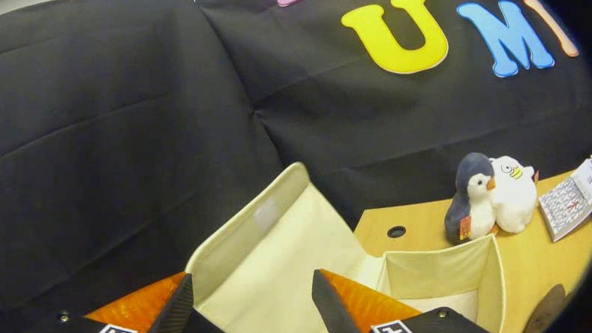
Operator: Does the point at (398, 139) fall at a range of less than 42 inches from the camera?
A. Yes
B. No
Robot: A
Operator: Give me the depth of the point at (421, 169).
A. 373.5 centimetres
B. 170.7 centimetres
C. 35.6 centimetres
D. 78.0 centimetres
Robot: D
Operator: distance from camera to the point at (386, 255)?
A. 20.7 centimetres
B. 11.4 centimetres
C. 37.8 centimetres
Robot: C
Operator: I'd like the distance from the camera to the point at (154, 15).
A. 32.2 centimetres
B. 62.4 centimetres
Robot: B
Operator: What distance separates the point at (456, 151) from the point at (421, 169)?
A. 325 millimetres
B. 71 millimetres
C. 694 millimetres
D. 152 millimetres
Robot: D
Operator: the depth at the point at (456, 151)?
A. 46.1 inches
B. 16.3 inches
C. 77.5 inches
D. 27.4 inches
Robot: D
